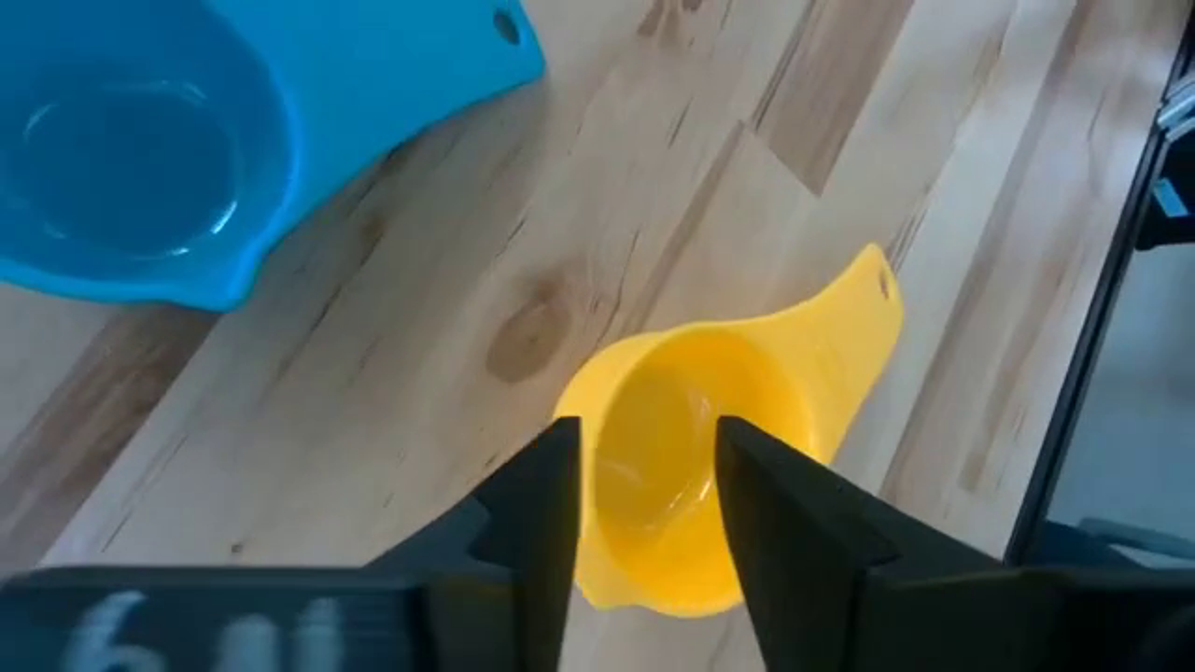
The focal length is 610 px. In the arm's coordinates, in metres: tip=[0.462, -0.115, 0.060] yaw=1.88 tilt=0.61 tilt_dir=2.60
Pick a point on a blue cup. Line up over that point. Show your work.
Blue cup: at (196, 111)
Spot straight below the gripper: (526, 418)
Gap right in the image: about -0.077 m
Gap up in the image: about 0.067 m
Image right, in the arm's axes = (cos(yaw), sin(yaw)) = (cos(1.88), sin(1.88)) = (-0.304, 0.953)
Image up, in the arm's axes = (-sin(yaw), cos(yaw)) = (-0.953, -0.304)
Move = gap right * image right + gap up * image up = -0.077 * (-0.304, 0.953) + 0.067 * (-0.953, -0.304) = (-0.040, -0.094) m
Target = tip + move = (0.462, -0.115) + (-0.040, -0.094) = (0.422, -0.209) m
Length of the move = sqrt((-0.040)^2 + (-0.094)^2) = 0.102 m
Already lined up (within 0.02 m)? 0.102 >= 0.02, so no
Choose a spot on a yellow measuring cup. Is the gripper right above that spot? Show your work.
Yellow measuring cup: at (781, 370)
Spot straight below the gripper: (526, 418)
Gap right in the image: about 0.054 m
Gap up in the image: about 0.013 m
Image right, in the arm's axes = (cos(yaw), sin(yaw)) = (cos(1.88), sin(1.88)) = (-0.304, 0.953)
Image up, in the arm's axes = (-sin(yaw), cos(yaw)) = (-0.953, -0.304)
Move = gap right * image right + gap up * image up = 0.054 * (-0.304, 0.953) + 0.013 * (-0.953, -0.304) = (-0.029, 0.048) m
Target = tip + move = (0.462, -0.115) + (-0.029, 0.048) = (0.433, -0.067) m
Length of the move = sqrt((-0.029)^2 + 0.048^2) = 0.056 m
Lined up (within 0.02 m)? 0.056 >= 0.02, so no
